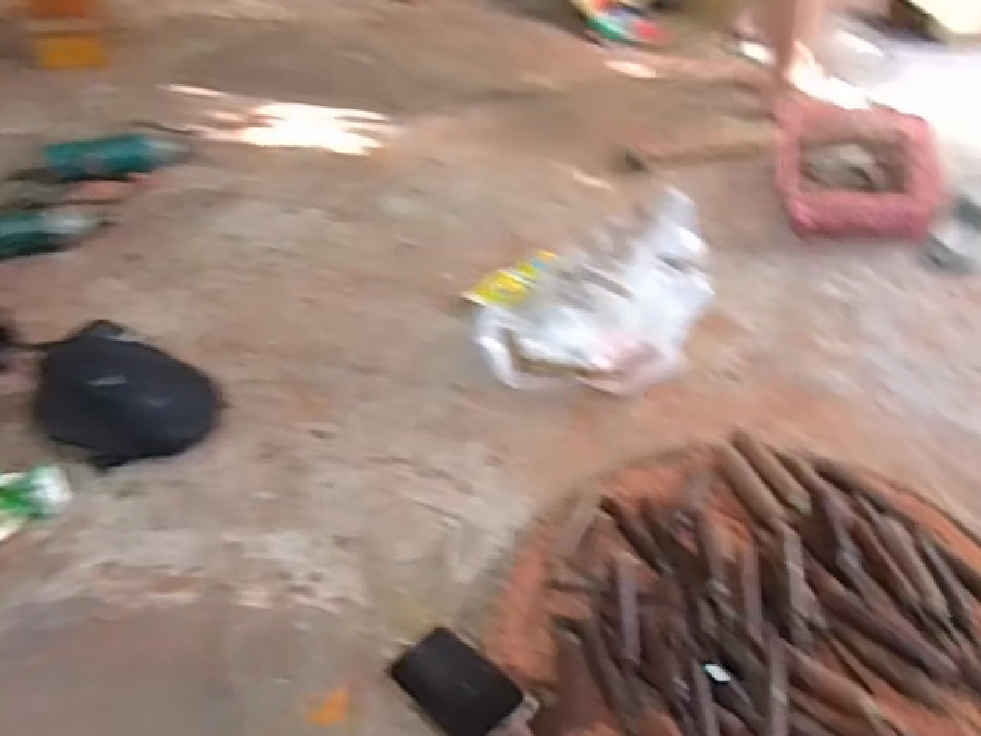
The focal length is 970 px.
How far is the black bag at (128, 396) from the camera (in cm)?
102.7
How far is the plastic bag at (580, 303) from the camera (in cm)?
118.9
